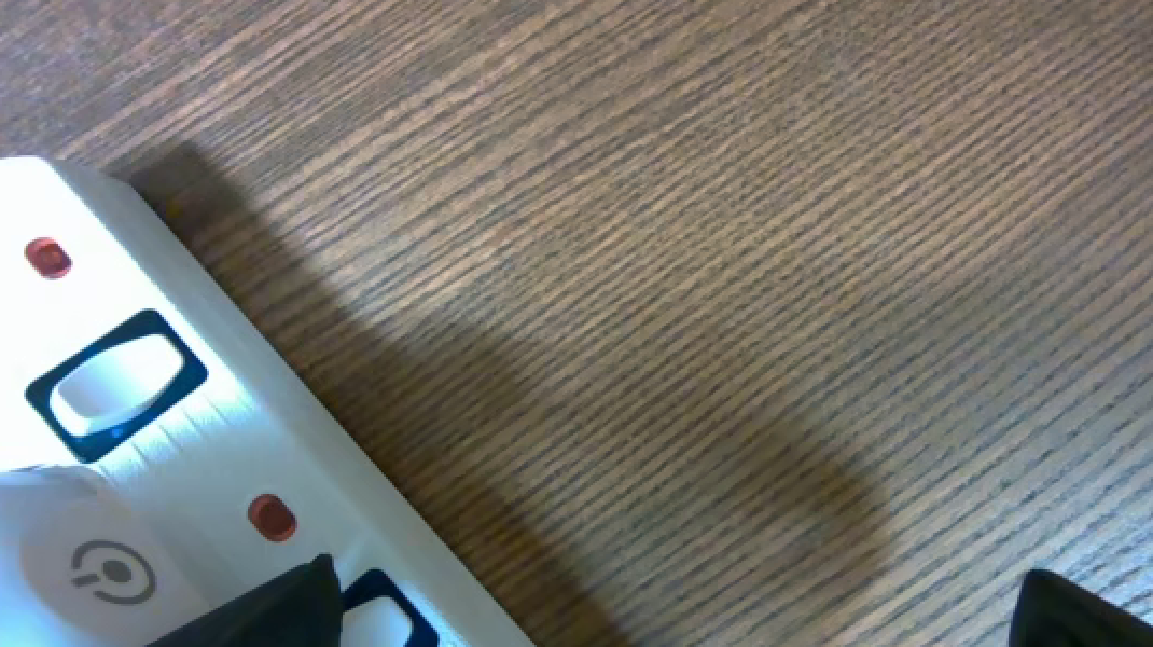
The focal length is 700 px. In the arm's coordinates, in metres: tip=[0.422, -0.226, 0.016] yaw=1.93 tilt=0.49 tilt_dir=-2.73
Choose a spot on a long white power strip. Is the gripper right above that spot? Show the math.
Long white power strip: pixel (244, 443)
Going straight down, the gripper lands at: (680, 558)
Gap right in the picture ~ -0.064 m
Gap up in the picture ~ 0.020 m
Picture right, in the arm's axes = (cos(yaw), sin(yaw)) = (cos(1.93), sin(1.93)) = (-0.352, 0.936)
Picture up, in the arm's axes = (-sin(yaw), cos(yaw)) = (-0.936, -0.352)
Move = gap right * picture right + gap up * picture up = -0.064 * (-0.352, 0.936) + 0.020 * (-0.936, -0.352) = (0.004, -0.067) m
Target = tip + move = (0.422, -0.226) + (0.004, -0.067) = (0.426, -0.293) m
Length of the move = sqrt(0.004**2 + (-0.067)**2) = 0.067 m
Lined up (within 0.02 m)? 0.067 >= 0.02, so no
